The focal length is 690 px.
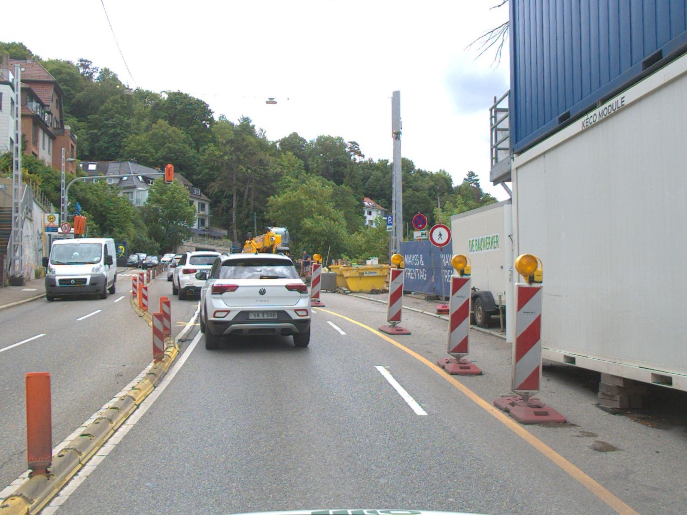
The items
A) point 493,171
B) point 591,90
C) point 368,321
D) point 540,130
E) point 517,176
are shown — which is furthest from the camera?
point 368,321

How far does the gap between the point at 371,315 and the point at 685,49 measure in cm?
1273

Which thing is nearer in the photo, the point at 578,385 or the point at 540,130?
the point at 578,385

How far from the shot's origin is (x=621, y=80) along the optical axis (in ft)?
23.5

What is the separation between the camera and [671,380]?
647 cm

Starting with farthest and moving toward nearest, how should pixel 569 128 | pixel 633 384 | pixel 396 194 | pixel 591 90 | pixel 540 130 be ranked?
pixel 396 194 > pixel 540 130 > pixel 569 128 > pixel 591 90 > pixel 633 384

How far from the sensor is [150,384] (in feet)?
26.2

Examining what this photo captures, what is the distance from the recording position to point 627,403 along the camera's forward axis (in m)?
7.08

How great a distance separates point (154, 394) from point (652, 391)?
5.39m

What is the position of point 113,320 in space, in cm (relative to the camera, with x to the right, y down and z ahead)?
(-571, 150, 1710)

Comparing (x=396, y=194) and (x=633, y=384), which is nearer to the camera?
(x=633, y=384)

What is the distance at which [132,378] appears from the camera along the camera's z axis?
8.86 m

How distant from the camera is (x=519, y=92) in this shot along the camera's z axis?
10335mm

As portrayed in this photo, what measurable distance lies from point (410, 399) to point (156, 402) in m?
2.71

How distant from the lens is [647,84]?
21.8 ft

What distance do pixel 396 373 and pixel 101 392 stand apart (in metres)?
3.74

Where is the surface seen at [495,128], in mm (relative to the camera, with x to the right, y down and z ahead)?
(2525, -2045, 11536)

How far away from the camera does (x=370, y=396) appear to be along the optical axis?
7734mm

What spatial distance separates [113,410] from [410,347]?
6320 millimetres

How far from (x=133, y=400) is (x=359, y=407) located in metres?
2.33

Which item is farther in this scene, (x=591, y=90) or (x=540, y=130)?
(x=540, y=130)

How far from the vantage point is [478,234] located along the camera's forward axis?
1568cm

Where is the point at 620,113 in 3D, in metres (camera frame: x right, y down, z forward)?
(2.86, -1.42, 7.22)
